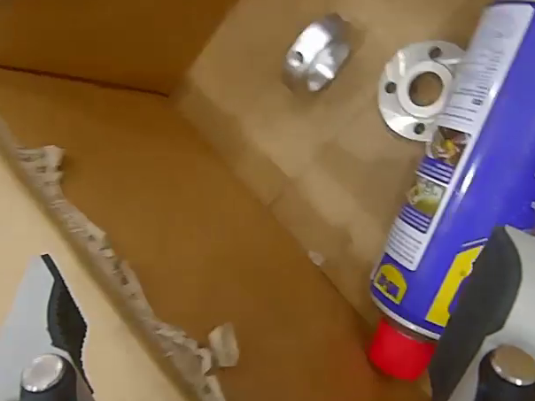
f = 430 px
(1) Check the length of the small silver collar. (in cm)
Solution: 4.9 centimetres
(2) Does a 2 centimetres opening suffice to grasp the small silver collar across its width? Answer yes or no.
Solution: No
(3) How far back from the lens is the small silver collar? (in cm)
Solution: 25.3 centimetres
